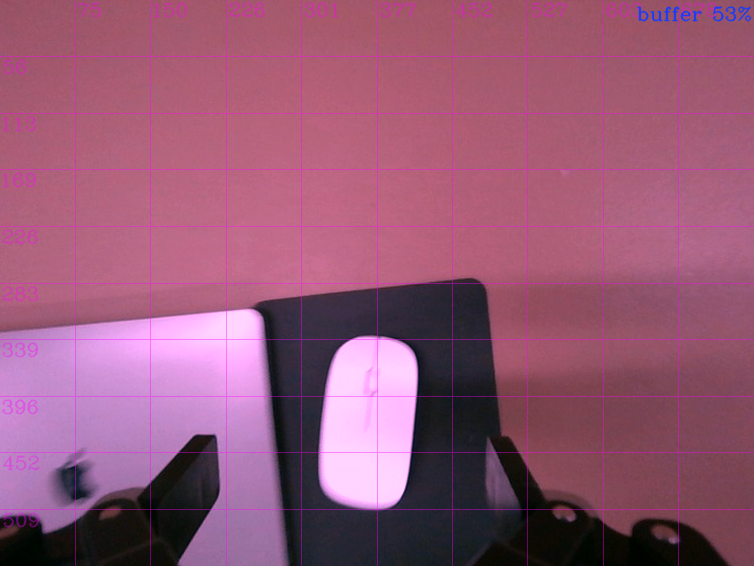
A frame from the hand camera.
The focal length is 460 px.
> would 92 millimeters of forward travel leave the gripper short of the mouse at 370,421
Yes.
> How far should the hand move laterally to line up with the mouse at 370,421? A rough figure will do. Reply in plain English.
The horizontal offset in the image from the tool tip to the mouse at 370,421 is 3 millimeters to the right.
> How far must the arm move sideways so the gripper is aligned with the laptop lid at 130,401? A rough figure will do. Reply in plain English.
Seen from the wrist camera, the laptop lid at 130,401 is offset from the fingertips by 164 millimeters to the left.
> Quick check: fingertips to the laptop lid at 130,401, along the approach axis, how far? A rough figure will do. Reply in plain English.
Along the gripper's pointing direction, the laptop lid at 130,401 lies ahead of the fingertips by 149 millimeters.
